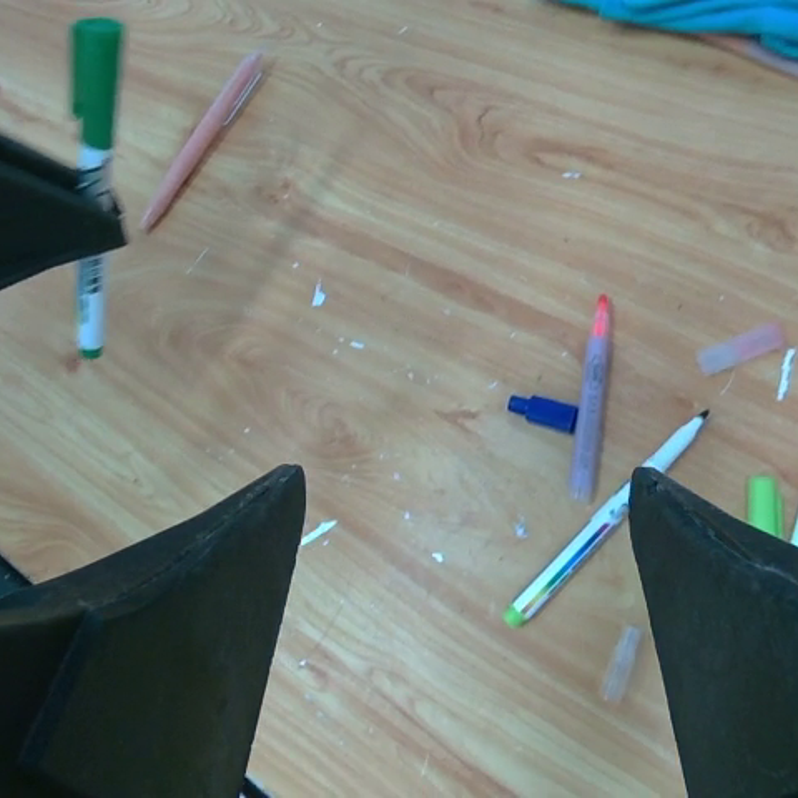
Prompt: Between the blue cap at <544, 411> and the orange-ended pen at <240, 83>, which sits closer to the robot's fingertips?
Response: The blue cap

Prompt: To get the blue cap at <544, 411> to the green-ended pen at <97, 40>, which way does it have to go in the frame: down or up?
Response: Up

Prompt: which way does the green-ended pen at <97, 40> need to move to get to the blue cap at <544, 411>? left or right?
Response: Right

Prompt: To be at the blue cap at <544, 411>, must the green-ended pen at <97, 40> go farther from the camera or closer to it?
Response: Farther

